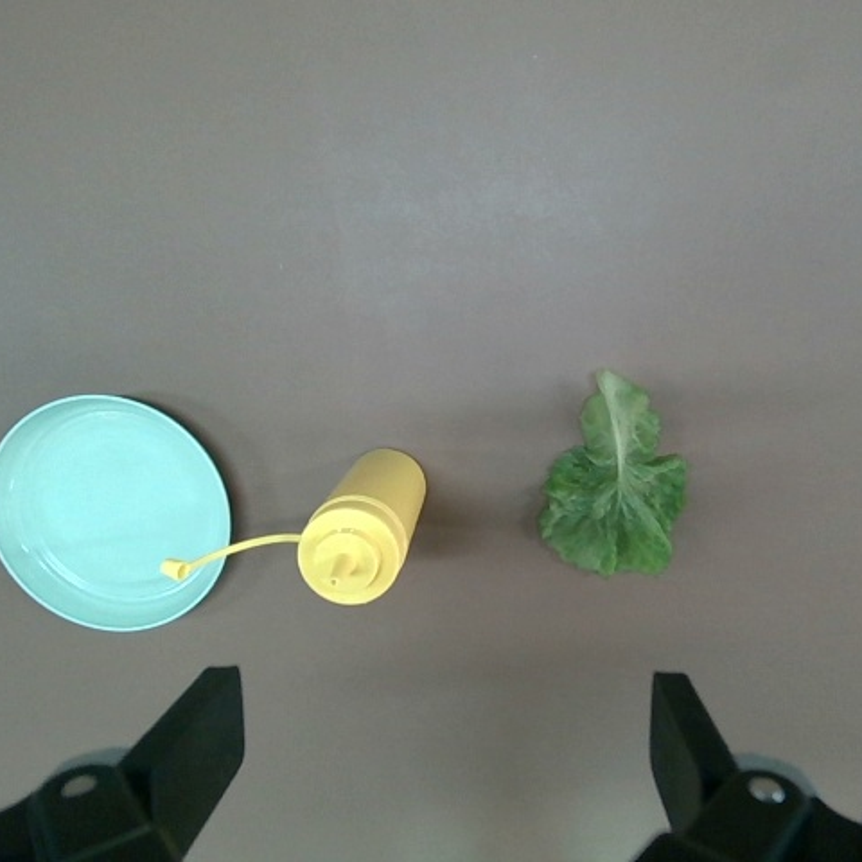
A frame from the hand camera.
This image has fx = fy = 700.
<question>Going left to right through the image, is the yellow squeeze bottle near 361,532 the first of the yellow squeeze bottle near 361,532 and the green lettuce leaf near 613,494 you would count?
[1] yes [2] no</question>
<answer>1</answer>
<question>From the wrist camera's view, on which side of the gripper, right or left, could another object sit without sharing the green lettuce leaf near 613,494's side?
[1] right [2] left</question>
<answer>2</answer>
